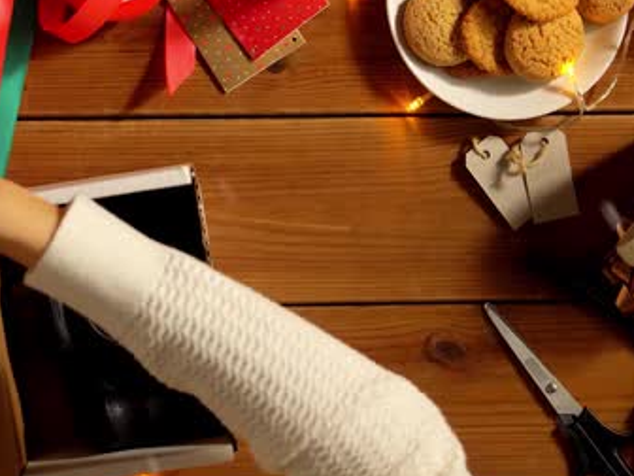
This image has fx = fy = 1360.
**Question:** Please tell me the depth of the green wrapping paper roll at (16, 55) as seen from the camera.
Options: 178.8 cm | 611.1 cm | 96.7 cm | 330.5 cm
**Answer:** 96.7 cm

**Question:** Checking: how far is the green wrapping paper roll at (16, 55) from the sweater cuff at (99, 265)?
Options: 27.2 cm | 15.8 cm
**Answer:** 27.2 cm

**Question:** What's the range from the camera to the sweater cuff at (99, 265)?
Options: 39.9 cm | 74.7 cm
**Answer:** 74.7 cm

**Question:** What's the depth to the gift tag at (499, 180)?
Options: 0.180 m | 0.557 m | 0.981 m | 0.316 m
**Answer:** 0.981 m

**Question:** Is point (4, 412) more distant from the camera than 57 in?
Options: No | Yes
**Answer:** No

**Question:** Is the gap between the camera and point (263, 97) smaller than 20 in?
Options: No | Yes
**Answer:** No

